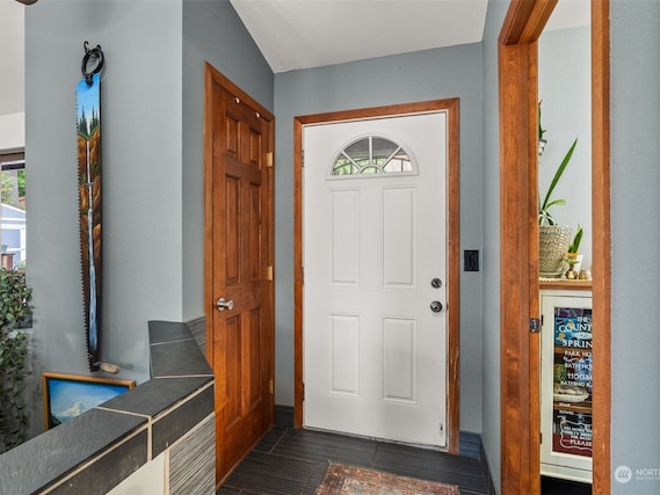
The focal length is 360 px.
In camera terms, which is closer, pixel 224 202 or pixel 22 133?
pixel 224 202

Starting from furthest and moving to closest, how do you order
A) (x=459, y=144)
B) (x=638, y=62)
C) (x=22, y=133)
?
(x=22, y=133) > (x=459, y=144) > (x=638, y=62)

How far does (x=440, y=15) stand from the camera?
196 cm

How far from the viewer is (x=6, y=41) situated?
7.40 feet

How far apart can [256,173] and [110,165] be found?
0.82 metres

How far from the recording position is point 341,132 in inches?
92.7

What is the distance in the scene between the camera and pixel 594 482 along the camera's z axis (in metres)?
0.72

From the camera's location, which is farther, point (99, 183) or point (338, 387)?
point (338, 387)

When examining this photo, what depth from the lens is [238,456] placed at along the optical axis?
201cm

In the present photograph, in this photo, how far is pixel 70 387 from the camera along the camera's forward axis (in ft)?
5.65

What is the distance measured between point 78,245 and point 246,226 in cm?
82

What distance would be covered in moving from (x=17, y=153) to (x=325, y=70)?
2674 mm

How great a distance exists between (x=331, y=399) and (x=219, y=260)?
1198 mm

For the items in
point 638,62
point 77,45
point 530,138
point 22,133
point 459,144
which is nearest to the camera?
point 638,62

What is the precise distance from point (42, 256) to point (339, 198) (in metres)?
1.61

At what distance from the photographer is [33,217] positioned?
180 centimetres

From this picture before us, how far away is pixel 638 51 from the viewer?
54 centimetres

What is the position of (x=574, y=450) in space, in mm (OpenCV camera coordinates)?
(1115, 925, 1660)

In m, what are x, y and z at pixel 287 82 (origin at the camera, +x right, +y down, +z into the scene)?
(-0.29, -1.11, 2.45)

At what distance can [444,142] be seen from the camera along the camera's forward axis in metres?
2.17

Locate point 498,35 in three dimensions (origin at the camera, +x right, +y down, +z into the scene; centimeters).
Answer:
(73, -93, 159)

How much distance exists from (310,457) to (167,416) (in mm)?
1683
